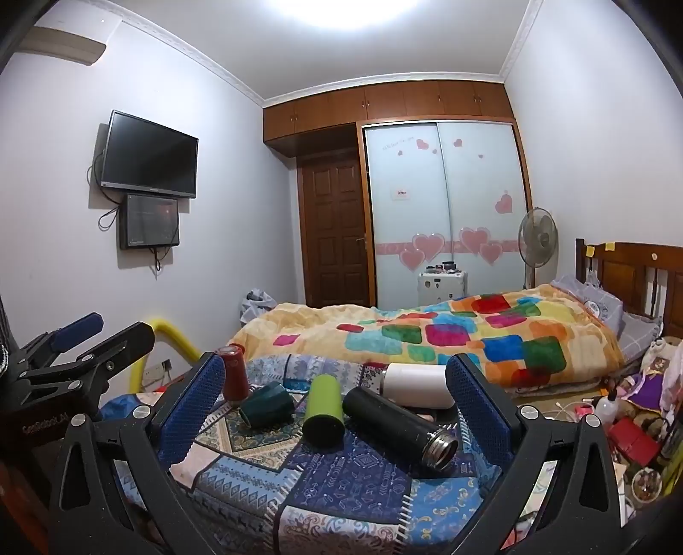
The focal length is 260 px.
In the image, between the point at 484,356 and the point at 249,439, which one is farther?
the point at 484,356

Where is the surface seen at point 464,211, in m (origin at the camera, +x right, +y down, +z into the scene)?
(1.132, -0.623, 2.038)

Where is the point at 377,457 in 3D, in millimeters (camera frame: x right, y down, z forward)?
(64, 257, 326)

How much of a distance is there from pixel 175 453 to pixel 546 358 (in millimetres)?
936

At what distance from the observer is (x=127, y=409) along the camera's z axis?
17.92 inches

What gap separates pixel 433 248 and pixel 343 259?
1138mm

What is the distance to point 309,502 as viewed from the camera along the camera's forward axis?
240 millimetres

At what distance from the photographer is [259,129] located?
237.2cm

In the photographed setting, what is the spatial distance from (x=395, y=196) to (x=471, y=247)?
81.2cm

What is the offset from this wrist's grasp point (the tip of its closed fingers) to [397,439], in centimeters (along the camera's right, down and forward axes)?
(8.6, 17.9, 18.1)

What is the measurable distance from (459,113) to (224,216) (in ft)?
7.453

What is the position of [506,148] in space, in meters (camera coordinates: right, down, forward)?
(1.574, -1.236, 1.807)

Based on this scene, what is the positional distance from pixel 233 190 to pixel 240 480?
2177 mm

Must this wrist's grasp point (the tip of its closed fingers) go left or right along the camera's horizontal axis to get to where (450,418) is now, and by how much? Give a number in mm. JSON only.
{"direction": "right", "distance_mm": 203}

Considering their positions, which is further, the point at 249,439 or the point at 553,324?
the point at 553,324

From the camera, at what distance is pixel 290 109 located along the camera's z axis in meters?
2.310

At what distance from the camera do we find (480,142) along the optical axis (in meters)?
1.880

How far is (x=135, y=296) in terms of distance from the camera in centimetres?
113.5

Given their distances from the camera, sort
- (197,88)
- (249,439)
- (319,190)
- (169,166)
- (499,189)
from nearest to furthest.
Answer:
(249,439) → (169,166) → (197,88) → (499,189) → (319,190)

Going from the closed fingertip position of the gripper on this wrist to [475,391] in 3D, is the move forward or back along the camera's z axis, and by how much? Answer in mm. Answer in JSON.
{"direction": "back", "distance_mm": 43}

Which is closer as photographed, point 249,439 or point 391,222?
point 249,439

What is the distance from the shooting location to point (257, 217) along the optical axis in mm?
2410

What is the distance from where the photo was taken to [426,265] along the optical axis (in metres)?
2.214

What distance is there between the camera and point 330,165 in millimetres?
2932

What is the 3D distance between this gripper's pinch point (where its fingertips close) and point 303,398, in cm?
45.4

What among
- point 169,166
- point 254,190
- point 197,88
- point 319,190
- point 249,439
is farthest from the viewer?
point 319,190

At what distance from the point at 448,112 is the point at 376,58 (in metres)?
0.824
